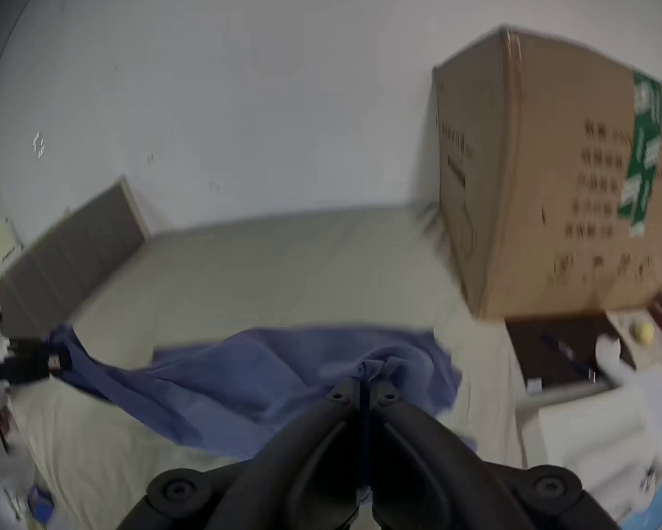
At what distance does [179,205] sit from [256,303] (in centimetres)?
86.5

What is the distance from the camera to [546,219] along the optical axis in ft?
0.954

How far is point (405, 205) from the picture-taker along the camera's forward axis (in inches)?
35.69

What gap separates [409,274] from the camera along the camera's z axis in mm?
588

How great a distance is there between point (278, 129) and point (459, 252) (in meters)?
0.746

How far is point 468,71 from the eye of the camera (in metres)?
0.332

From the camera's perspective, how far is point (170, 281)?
0.782m

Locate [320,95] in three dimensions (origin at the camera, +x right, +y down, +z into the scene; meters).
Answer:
(-0.048, -0.570, 0.778)

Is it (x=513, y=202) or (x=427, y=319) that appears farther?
(x=427, y=319)

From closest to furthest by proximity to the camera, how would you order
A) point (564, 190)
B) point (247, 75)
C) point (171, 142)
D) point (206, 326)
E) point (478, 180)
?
point (564, 190) → point (478, 180) → point (206, 326) → point (247, 75) → point (171, 142)

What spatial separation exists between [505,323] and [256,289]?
0.570m

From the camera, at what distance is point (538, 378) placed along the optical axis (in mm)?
307

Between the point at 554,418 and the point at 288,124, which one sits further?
the point at 288,124

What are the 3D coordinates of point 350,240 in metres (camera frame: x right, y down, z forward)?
(0.057, -0.072, 0.763)

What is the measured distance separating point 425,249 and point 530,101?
47.6 centimetres

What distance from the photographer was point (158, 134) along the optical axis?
0.939 meters

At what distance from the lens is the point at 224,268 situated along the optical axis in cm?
77.2

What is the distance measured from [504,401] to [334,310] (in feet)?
1.189

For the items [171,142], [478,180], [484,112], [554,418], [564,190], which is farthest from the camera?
[171,142]

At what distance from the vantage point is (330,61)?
0.703 meters

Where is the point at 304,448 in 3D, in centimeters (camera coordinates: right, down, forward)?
(-0.9, 5.1, 6.3)

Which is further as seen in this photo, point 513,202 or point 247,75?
point 247,75

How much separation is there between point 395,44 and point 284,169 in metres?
0.598
